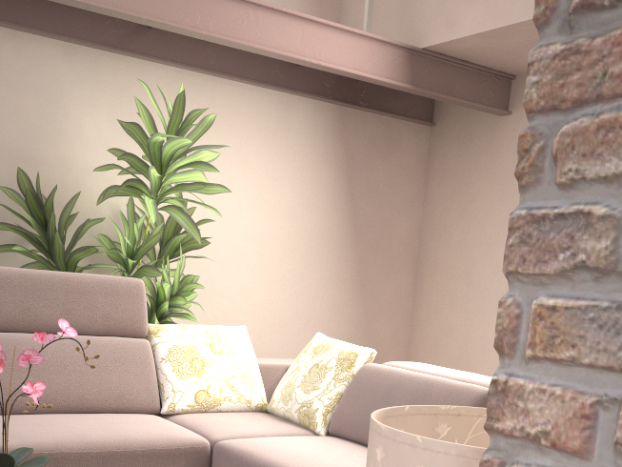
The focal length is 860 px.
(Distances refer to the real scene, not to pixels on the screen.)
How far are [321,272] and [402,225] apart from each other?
68 cm

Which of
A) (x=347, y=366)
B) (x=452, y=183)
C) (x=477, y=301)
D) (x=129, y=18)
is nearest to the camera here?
(x=347, y=366)

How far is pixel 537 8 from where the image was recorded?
86cm

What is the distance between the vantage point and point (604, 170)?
0.76 m

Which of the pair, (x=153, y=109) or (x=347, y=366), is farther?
(x=153, y=109)

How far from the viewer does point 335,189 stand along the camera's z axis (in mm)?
5512

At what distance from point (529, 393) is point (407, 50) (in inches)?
167

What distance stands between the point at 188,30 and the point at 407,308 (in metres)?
2.36

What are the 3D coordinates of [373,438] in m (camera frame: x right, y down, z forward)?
(0.08, 0.27, 1.12)

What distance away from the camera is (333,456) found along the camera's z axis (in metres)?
3.00

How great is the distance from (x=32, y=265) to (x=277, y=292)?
1480 millimetres

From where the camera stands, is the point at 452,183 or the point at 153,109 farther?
the point at 452,183

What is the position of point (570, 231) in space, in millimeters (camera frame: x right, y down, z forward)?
(231, -3, 787)

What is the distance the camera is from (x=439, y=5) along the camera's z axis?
4825mm

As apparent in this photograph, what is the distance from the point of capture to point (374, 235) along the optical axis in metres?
5.66

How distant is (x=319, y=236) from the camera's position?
5.45 meters

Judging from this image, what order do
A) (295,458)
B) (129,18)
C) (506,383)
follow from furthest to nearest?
(129,18) > (295,458) > (506,383)

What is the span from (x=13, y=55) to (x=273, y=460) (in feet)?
8.51

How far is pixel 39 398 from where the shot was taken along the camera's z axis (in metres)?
3.46

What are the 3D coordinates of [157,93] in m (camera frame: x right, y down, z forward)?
(-0.79, -0.69, 4.94)

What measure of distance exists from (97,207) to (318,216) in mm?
1339

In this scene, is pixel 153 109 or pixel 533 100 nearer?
pixel 533 100

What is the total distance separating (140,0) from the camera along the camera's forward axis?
4161 mm
